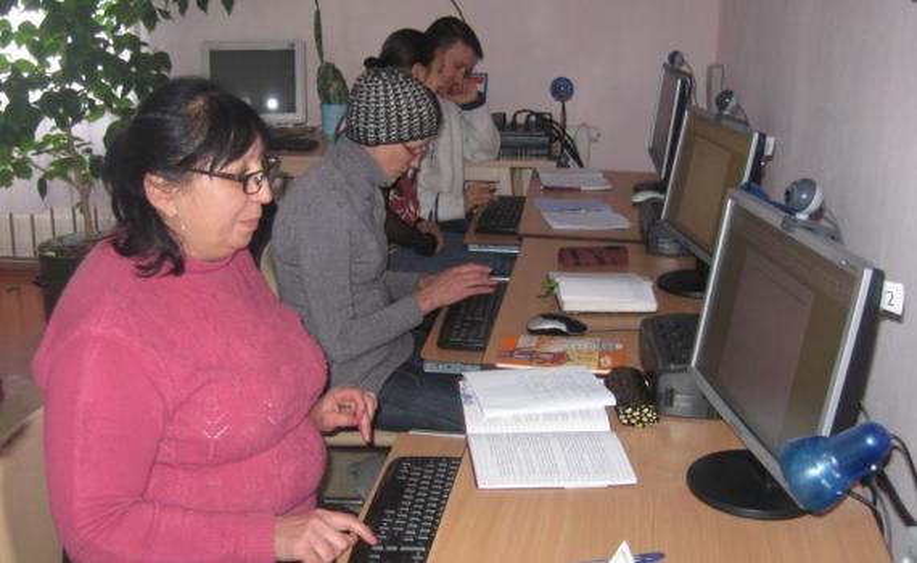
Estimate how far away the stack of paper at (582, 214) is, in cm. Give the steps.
Edges: (541, 215), (625, 216)
True span ≈ 26.6 cm
Apparent span = √((625 − 541)² + (216 − 215)²) = 84 px
Focal length ≈ 940 px
Distance from the camera = focal length × true span / apparent span = 940 × 26.6 / 84 = 297.7 cm
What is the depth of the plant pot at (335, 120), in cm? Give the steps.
Edges: (331, 103), (331, 141)
True span ≈ 17.2 cm
Apparent span = 141 − 103 = 38 px
Distance from the camera = focal length × true span / apparent span = 940 × 17.2 / 38 = 425.5 cm
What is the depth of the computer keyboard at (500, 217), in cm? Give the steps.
Edges: (477, 216), (521, 216)
True span ≈ 14.9 cm
Apparent span = 521 − 477 = 44 px
Distance from the camera = focal length × true span / apparent span = 940 × 14.9 / 44 = 318.3 cm
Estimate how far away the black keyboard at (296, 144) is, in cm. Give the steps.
Edges: (267, 143), (318, 145)
True span ≈ 22.6 cm
Apparent span = √((318 − 267)² + (145 − 143)²) = 51 px
Distance from the camera = focal length × true span / apparent span = 940 × 22.6 / 51 = 416.5 cm
